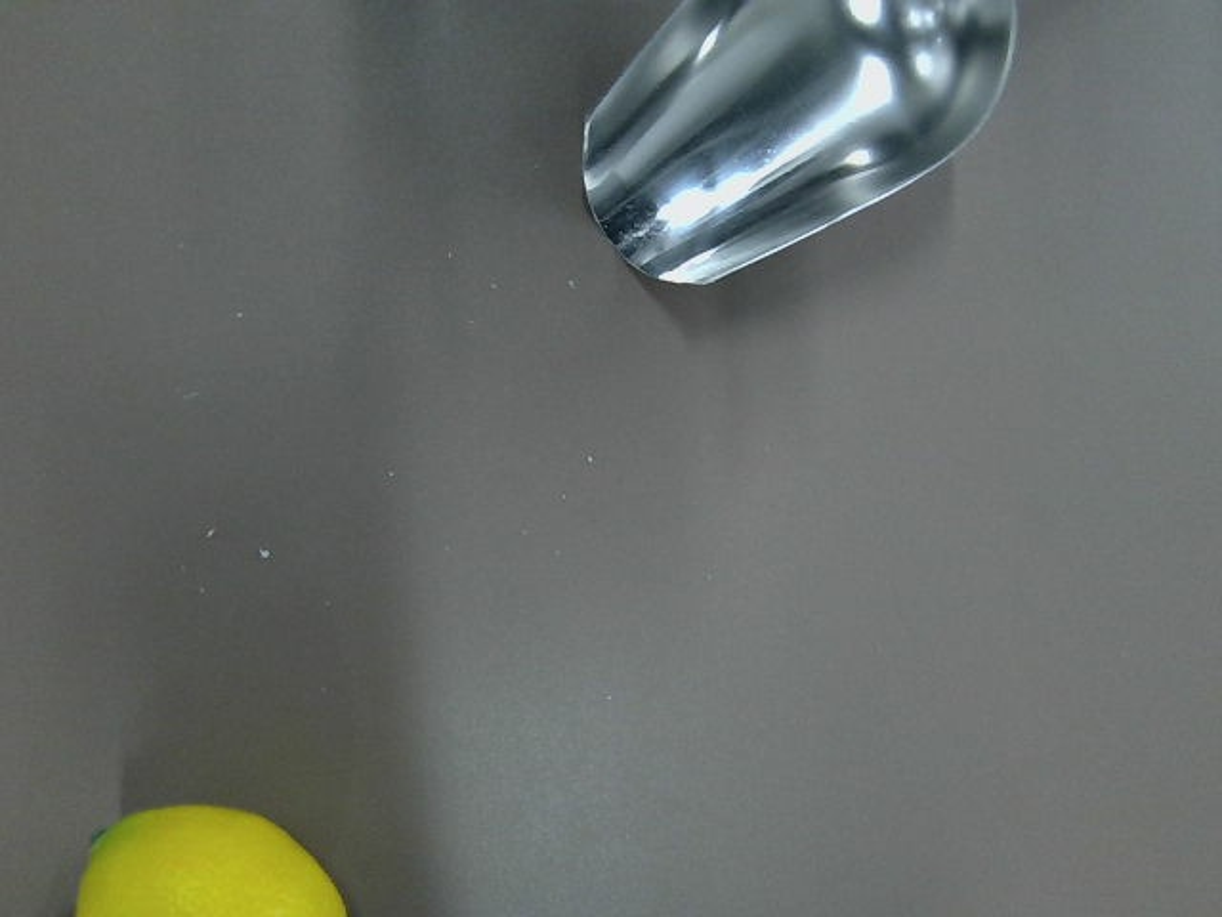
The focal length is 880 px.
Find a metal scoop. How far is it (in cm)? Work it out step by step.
Position in the image: (802, 127)
Edges: (583, 142), (967, 142)
Span in pixels = 967 - 583 = 384 px
True span: about 12.7 cm
Distance = focal length * true span / span in pixels = 880 * 12.7 / 384 = 29.1 cm
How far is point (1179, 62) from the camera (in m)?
0.334
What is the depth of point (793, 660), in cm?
33.0
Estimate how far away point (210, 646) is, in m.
0.310
